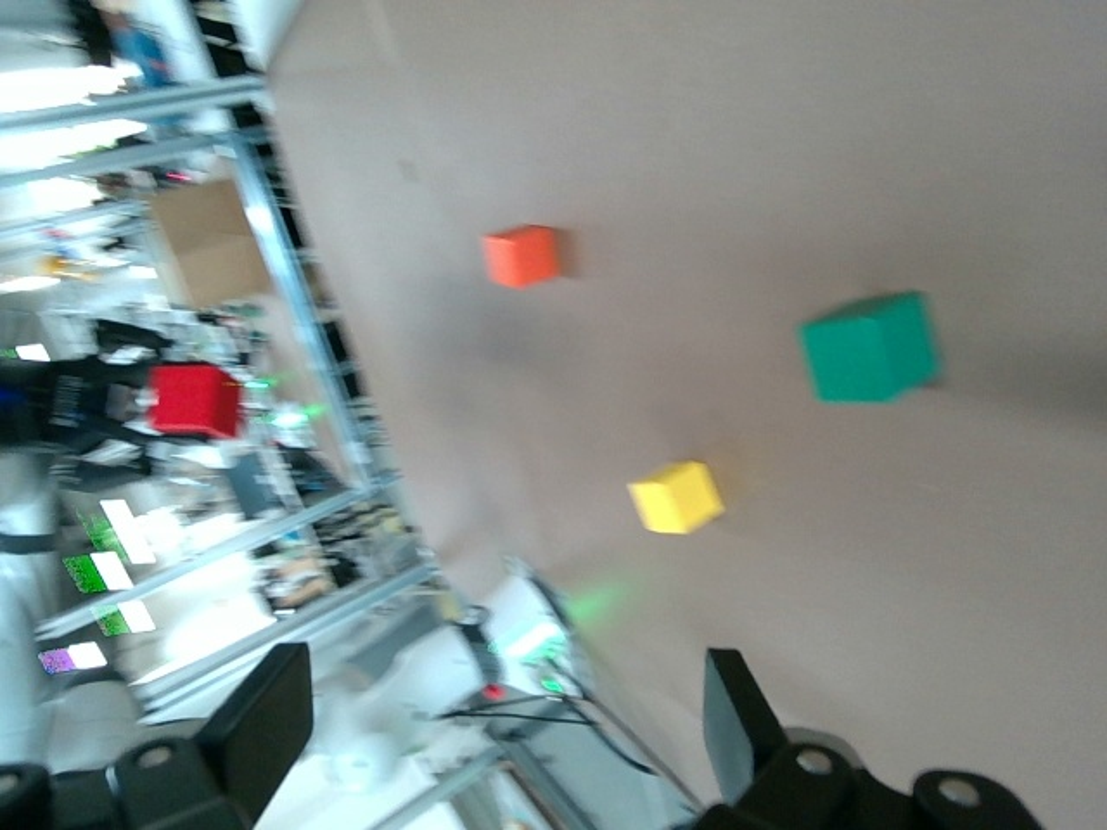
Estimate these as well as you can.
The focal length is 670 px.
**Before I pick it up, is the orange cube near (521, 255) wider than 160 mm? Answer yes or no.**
No.

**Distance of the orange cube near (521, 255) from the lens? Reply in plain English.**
The range from the camera to the orange cube near (521, 255) is 649 mm.

